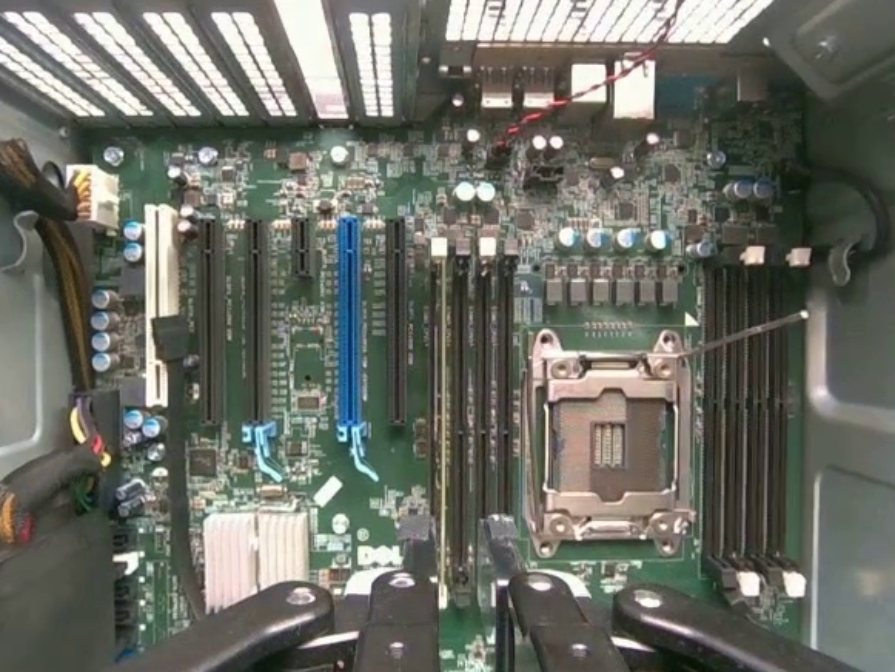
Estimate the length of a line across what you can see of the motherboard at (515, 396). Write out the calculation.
Physical size ≈ 30.8 cm
Edges: (125, 432), (801, 371)
Size in pixels = sqrt((801 - 125)^2 + (432 - 371)^2) = 679 px
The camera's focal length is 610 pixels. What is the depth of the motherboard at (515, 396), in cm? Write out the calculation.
Depth = focal length * physical size / size in pixels = 610 * 30.8 / 679 = 27.7 cm
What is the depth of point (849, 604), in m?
0.252
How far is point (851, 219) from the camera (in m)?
0.251
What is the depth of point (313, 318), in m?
0.272
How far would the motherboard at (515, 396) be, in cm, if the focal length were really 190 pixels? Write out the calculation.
Depth = focal length * physical size / size in pixels = 190 * 30.8 / 679 = 8.6 cm
